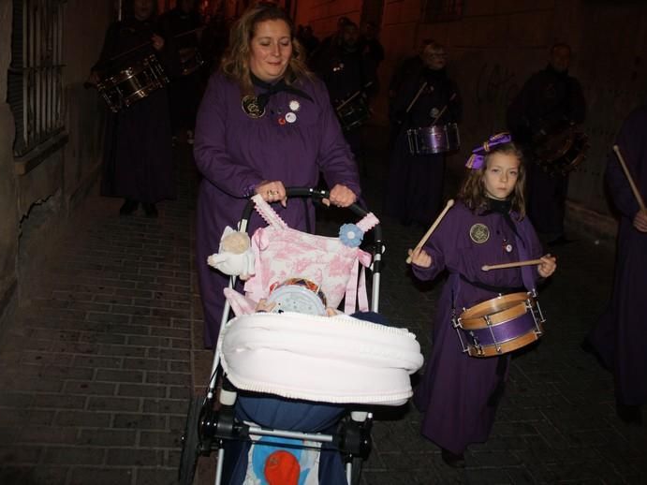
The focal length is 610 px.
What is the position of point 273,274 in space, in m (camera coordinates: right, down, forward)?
(-0.26, 0.17, 3.18)

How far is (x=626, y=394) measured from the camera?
4.54 m

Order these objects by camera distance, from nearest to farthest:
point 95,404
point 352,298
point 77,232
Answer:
point 352,298
point 95,404
point 77,232

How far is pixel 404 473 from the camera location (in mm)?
3752

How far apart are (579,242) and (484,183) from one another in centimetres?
619

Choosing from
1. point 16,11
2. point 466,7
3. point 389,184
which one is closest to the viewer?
point 16,11

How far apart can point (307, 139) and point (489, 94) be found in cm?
995

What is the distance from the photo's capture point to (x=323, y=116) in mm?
3827

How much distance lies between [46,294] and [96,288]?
0.43m

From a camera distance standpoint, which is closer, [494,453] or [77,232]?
[494,453]

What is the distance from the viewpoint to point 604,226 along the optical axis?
9.14 metres

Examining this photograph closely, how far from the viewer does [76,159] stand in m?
7.21

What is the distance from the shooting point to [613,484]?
3.88 m

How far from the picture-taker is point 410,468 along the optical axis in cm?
380

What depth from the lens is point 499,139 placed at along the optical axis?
3744 millimetres

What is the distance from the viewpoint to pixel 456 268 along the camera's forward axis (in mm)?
3686

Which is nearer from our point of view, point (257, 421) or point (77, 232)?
point (257, 421)

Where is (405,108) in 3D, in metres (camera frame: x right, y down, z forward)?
(1.10, -1.79, 8.15)

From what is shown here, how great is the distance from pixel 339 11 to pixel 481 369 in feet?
76.3

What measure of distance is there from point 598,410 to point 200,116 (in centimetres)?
366

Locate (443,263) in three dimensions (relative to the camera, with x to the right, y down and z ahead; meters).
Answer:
(0.73, 0.13, 3.71)

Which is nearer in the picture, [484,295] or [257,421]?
[257,421]

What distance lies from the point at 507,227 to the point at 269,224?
4.73 ft
